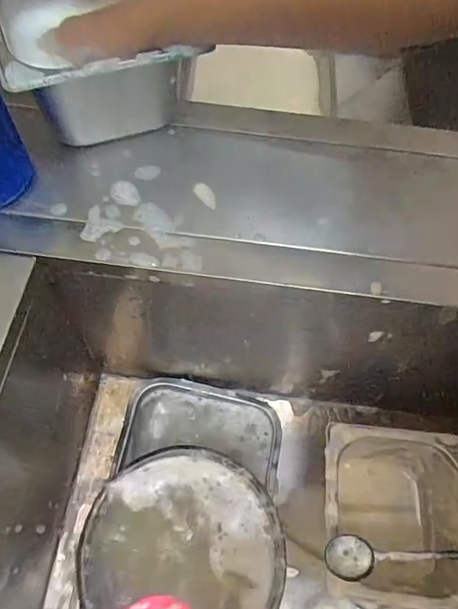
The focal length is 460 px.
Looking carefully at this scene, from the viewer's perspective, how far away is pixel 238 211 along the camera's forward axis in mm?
427

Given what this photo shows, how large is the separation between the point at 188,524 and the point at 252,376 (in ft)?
0.66

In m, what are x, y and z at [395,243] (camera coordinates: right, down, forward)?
(0.152, -0.056, 0.418)

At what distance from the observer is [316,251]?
1.357 ft

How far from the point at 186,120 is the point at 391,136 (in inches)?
8.69

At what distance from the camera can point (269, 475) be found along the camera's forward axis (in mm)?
586

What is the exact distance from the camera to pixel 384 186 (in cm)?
45.2

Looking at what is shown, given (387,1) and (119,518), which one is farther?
(119,518)

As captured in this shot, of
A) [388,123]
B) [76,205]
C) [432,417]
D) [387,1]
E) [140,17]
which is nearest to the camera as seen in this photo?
[387,1]

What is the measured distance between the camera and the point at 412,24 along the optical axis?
1.193ft

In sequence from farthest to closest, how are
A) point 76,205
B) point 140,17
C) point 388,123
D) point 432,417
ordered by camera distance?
point 432,417, point 388,123, point 76,205, point 140,17

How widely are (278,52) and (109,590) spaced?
1.866 feet

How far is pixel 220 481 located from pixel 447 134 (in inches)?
18.44

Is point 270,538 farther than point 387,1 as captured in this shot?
Yes

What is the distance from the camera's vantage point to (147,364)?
60.5 centimetres

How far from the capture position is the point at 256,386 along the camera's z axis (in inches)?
25.82

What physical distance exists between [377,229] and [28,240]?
1.043ft

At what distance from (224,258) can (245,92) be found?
0.18 m

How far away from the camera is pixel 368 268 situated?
15.92 inches

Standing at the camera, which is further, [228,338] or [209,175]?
[228,338]

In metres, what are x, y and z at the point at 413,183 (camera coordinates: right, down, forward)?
(0.183, -0.120, 0.453)

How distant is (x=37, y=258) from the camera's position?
1.296ft

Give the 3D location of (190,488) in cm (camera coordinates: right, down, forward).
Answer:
(-4.6, 21.7, 54.2)
